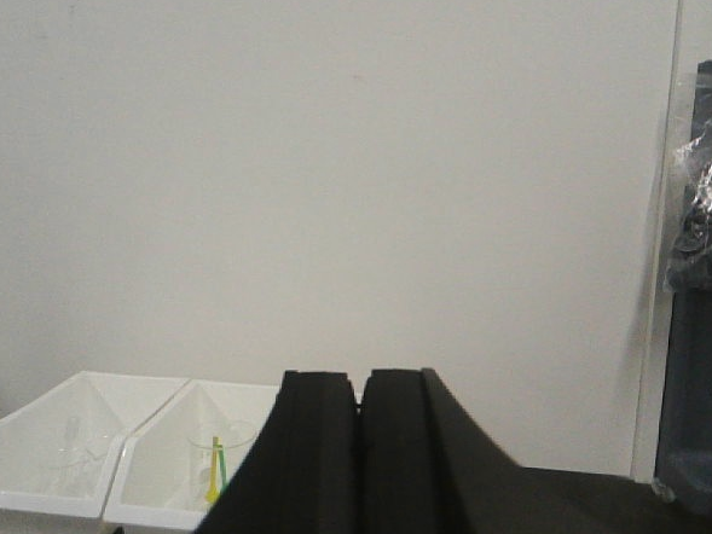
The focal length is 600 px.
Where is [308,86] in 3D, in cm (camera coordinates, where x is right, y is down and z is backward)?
(-6.3, -24.3, -80.2)

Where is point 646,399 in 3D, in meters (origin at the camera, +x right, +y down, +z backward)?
(0.385, 0.176, -0.805)

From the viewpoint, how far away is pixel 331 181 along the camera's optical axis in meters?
0.818

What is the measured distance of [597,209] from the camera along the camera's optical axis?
784 millimetres

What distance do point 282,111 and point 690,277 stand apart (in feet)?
1.790

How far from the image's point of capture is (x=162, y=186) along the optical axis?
846 mm

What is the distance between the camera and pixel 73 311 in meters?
0.889

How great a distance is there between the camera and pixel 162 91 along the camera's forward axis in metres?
0.826

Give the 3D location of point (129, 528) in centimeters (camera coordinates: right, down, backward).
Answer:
(-22.7, 26.3, -61.3)

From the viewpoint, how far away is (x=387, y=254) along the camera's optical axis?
82.4cm

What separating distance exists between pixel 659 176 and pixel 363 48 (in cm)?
41.6

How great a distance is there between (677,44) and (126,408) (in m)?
0.857

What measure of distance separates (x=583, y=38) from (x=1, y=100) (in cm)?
79.9

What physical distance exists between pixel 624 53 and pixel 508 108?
154mm

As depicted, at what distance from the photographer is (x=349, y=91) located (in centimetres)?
79.7

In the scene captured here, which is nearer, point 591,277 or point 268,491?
point 268,491

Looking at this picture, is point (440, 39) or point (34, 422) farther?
point (440, 39)

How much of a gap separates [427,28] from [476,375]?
471mm

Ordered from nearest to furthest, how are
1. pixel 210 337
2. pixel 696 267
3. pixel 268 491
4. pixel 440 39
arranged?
pixel 268 491 < pixel 696 267 < pixel 440 39 < pixel 210 337

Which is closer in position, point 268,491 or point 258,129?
point 268,491

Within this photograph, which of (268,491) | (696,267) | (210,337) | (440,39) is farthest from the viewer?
(210,337)

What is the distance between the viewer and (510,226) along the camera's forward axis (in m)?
0.800

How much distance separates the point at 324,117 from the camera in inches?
31.73
